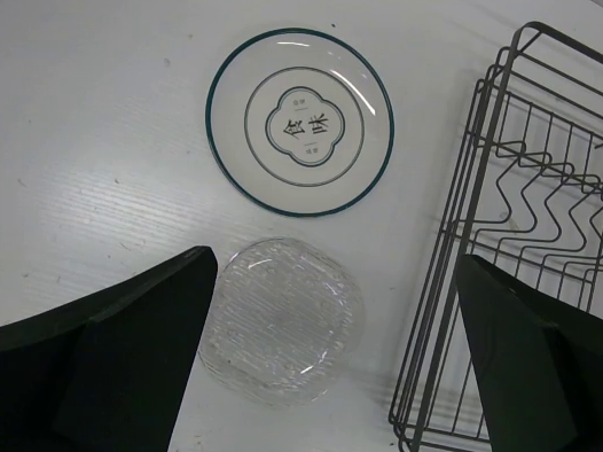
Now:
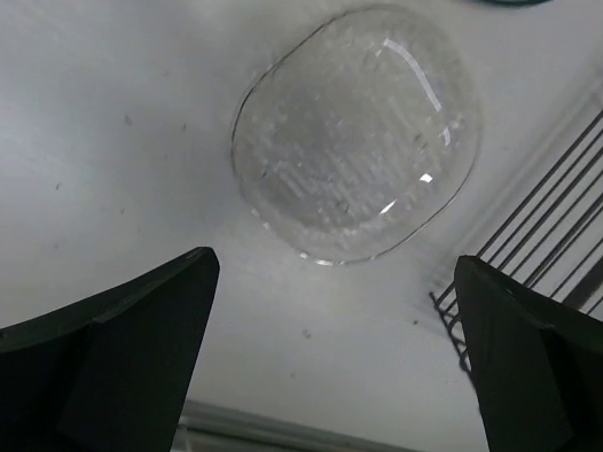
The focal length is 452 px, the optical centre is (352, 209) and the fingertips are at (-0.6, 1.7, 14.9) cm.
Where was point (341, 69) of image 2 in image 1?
[255, 282]
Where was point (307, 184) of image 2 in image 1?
[260, 359]
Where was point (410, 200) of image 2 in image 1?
[337, 345]
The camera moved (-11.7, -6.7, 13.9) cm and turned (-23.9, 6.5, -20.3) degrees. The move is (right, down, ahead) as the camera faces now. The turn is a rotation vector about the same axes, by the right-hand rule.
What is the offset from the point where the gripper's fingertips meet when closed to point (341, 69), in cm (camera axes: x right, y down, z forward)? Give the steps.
Same point in image 1: (255, 282)
Lens distortion: small
Corrected for the turn = (255, 282) rotated by (23.9, -6.5, 20.3) degrees = (209, 42)
Disparity in x = 209 - 341 = -132 px
Pixels from centre = 209 - 352 = -143 px
Depth = (focal length * move right - pixels from centre * move ahead) / disparity = (452 * (-11.7) - (-143) * 13.9) / (-132) = (-5288.4 - (-1987.7)) / (-132) = -3300.7 / (-132) = 25.0 cm
Right of the camera = (x - centre x) * depth / focal length = (341 - 352) * 25.0 / 452 = -0.6 cm
Down from the camera = (y - centre y) * depth / focal length = (69 - 209) * 25.0 / 452 = -7.7 cm
Offset = (right, down, depth) - fingertips = (-0.6, -7.7, 25.0) - (-0.6, 1.7, 14.9) = (0.0, -9.4, 10.1) cm
If I closed now, would that point be between the fingertips? no
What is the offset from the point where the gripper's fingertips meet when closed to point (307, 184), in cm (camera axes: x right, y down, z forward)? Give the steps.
Same point in image 1: (260, 359)
Lens distortion: small
Corrected for the turn = (260, 359) rotated by (23.9, -6.5, 20.3) degrees = (196, 120)
Disparity in x = 196 - 307 = -111 px
Pixels from centre = 196 - 352 = -156 px
Depth = (focal length * move right - pixels from centre * move ahead) / disparity = (452 * (-11.7) - (-156) * 13.9) / (-111) = (-5288.4 - (-2168.4)) / (-111) = -3120 / (-111) = 28.1 cm
Right of the camera = (x - centre x) * depth / focal length = (307 - 352) * 28.1 / 452 = -2.8 cm
Down from the camera = (y - centre y) * depth / focal length = (184 - 209) * 28.1 / 452 = -1.6 cm
Offset = (right, down, depth) - fingertips = (-2.8, -1.6, 28.1) - (-0.6, 1.7, 14.9) = (-2.2, -3.3, 13.2) cm
If I closed now, would that point be between the fingertips? no
